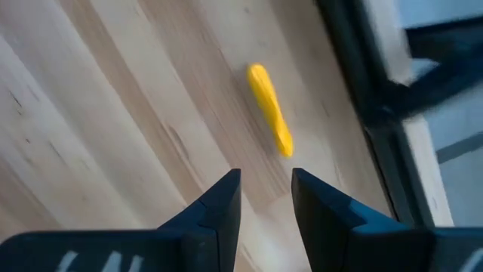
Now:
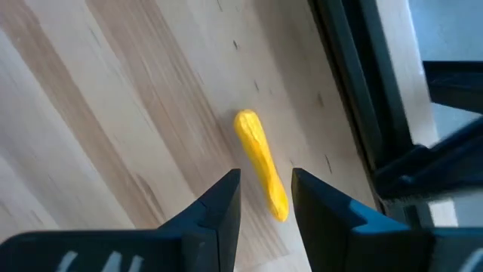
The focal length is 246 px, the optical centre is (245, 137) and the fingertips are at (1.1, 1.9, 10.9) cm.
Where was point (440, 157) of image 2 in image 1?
[413, 93]
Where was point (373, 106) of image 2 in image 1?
[360, 59]
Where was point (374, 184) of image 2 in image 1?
[362, 119]
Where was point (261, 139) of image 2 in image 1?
[269, 89]
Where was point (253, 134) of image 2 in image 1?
[263, 85]
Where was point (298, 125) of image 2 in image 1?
[299, 75]
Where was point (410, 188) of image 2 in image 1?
[389, 117]
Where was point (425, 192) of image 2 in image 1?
[400, 116]
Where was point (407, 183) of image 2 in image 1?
[387, 112]
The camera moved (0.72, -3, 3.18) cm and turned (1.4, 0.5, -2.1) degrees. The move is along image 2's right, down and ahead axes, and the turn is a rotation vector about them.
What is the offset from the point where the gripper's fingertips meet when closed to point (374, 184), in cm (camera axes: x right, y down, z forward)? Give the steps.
Match in image 1: (362, 119)
Lens distortion: small
Corrected for the turn = (362, 119) rotated by (-1.4, -0.5, 2.1) degrees = (360, 129)
Parallax in y = 129 - 184 = -55 px
Pixels from centre = 129 - 137 = -8 px
Depth = (focal length * move down - pixels from centre * move ahead) / parallax = (246 * (-3) - (-8) * 3.18) / (-55) = (-738 - (-25.44)) / (-55) = -712.56 / (-55) = 13.0 cm
Right of the camera = (x - centre x) * depth / focal length = (374 - 245) * 13.0 / 246 = 6.8 cm
Down from the camera = (y - centre y) * depth / focal length = (184 - 137) * 13.0 / 246 = 2.5 cm
Offset = (right, down, depth) - fingertips = (6.8, 2.5, 13.0) - (1.1, 1.9, 10.9) = (5.7, 0.6, 2.1) cm
Between the fingers? no
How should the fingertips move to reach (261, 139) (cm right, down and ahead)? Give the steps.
Match in image 1: (269, 89)
Lens distortion: small
Corrected for the turn = (269, 89) rotated by (-1.4, -0.5, 2.1) degrees = (268, 96)
Parallax in y = 96 - 139 = -43 px
Pixels from centre = 96 - 137 = -41 px
Depth = (focal length * move down - pixels from centre * move ahead) / parallax = (246 * (-3) - (-41) * 3.18) / (-43) = (-738 - (-130.38)) / (-43) = -607.62 / (-43) = 14.1 cm
Right of the camera = (x - centre x) * depth / focal length = (261 - 245) * 14.1 / 246 = 0.9 cm
Down from the camera = (y - centre y) * depth / focal length = (139 - 137) * 14.1 / 246 = 0.1 cm
Offset = (right, down, depth) - fingertips = (0.9, 0.1, 14.1) - (1.1, 1.9, 10.9) = (-0.2, -1.8, 3.2) cm
Between the fingers? no
